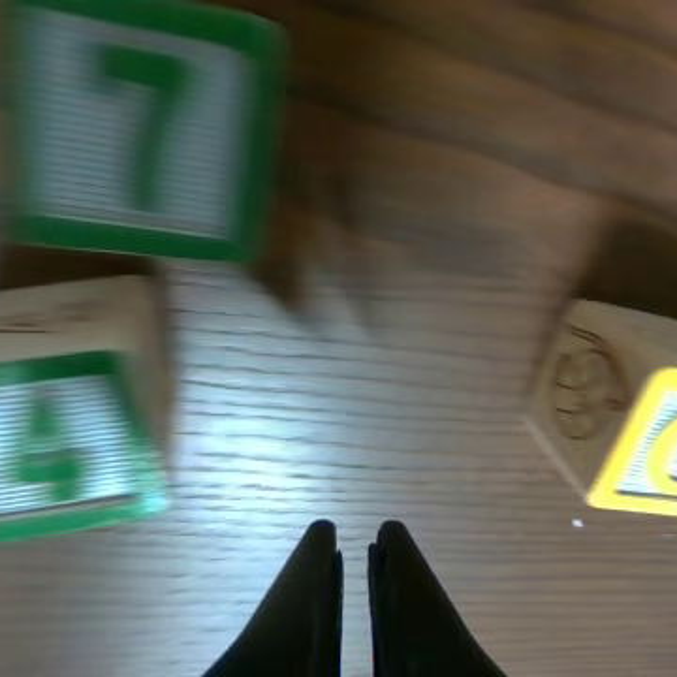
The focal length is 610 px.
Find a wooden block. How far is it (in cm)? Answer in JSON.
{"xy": [38, 386], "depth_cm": 8.3}
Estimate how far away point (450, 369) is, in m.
0.130
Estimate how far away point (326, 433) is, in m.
0.131
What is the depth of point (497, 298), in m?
0.124
